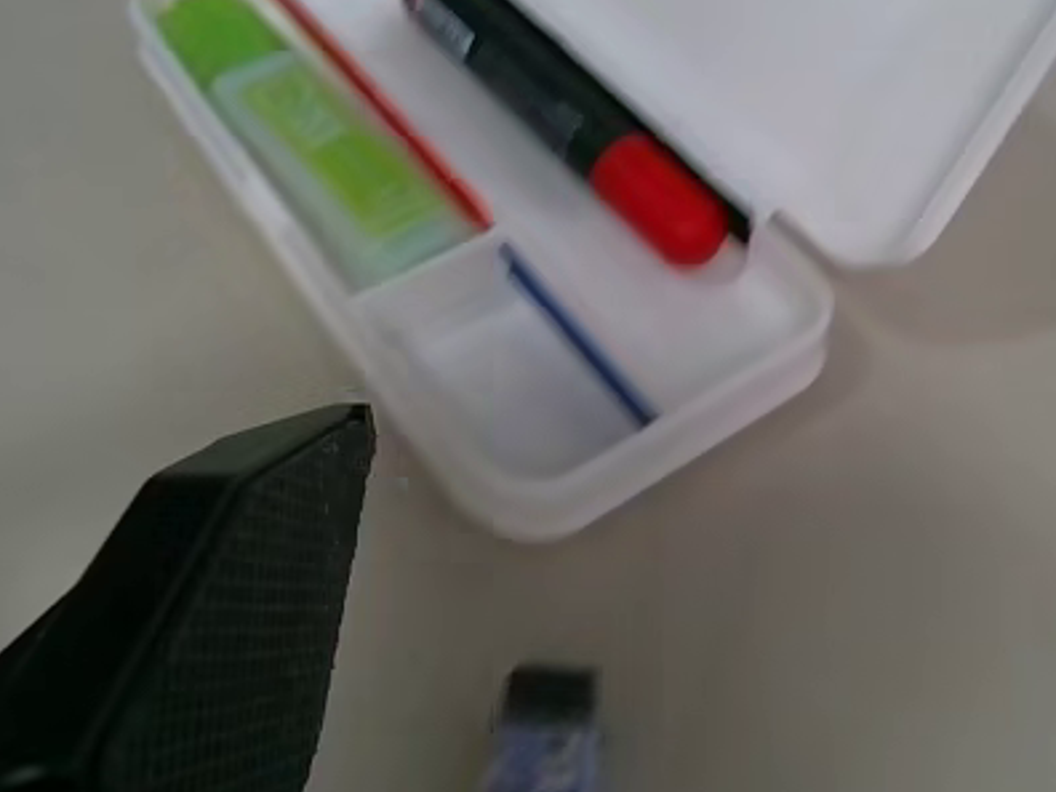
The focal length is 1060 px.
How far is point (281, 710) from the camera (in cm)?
7.6
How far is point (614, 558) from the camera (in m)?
0.21
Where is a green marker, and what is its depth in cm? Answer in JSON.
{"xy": [377, 214], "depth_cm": 24.6}
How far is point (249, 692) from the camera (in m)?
0.07
